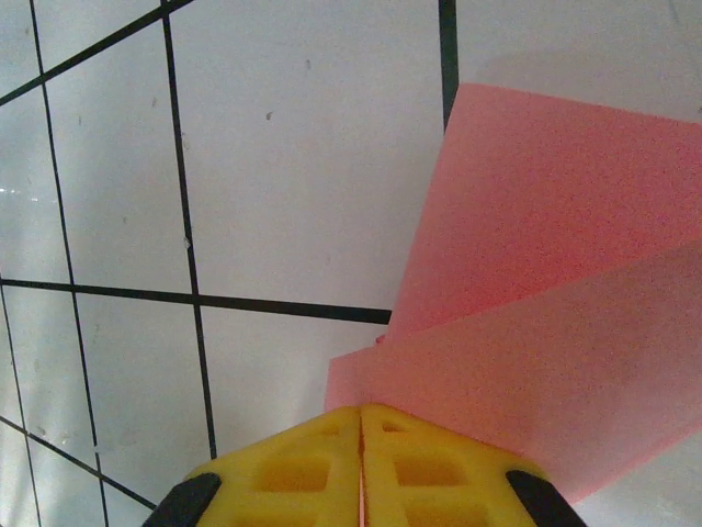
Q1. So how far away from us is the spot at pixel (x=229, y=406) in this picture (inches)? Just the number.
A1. 6.1

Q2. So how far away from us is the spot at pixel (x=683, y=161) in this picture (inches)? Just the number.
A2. 2.4

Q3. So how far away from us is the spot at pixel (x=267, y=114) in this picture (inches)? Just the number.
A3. 5.0

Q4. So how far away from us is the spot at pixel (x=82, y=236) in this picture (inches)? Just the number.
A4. 7.9

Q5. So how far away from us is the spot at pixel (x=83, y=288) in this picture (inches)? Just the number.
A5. 8.2

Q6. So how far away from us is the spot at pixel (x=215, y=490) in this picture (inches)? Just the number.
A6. 2.4

